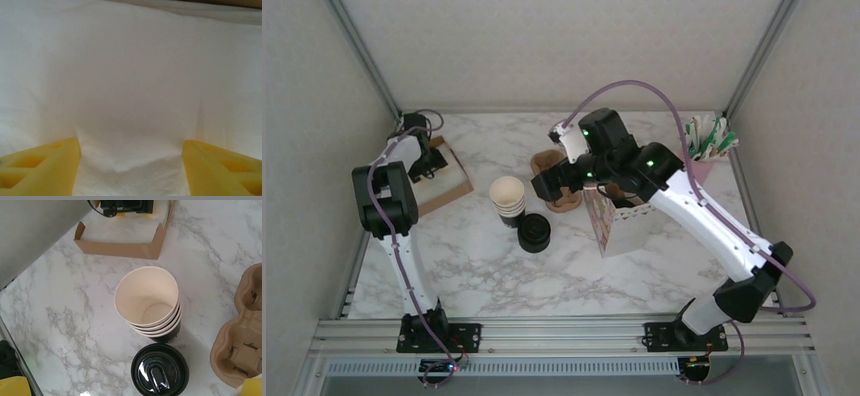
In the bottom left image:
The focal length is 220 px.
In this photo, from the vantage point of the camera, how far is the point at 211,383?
0.360 meters

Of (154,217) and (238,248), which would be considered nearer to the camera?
(238,248)

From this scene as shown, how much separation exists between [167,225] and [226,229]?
135mm

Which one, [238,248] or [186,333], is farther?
[238,248]

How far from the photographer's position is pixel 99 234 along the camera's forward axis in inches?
21.99

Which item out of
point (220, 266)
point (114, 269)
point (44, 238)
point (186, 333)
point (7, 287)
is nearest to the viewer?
point (186, 333)

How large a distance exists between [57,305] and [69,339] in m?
0.099

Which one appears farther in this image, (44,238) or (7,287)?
(44,238)

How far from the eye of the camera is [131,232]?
0.532 meters

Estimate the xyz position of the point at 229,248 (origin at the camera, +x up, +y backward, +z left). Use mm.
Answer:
(106, -457, -210)

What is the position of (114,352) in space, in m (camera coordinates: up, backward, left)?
(-0.112, -0.435, 0.034)

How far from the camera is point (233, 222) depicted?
0.481 meters

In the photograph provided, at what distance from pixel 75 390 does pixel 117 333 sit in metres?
0.141

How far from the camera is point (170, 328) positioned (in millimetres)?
311

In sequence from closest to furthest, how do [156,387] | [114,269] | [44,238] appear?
[156,387] < [114,269] < [44,238]

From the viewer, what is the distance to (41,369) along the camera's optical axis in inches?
18.42

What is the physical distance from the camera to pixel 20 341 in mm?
517

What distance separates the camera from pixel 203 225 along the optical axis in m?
0.502

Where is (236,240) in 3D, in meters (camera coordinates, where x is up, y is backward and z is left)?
(0.123, -0.460, -0.226)

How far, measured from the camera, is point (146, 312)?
388 mm

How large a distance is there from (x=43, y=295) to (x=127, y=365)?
294mm

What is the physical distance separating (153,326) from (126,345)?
16.6cm

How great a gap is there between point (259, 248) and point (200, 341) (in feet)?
0.758
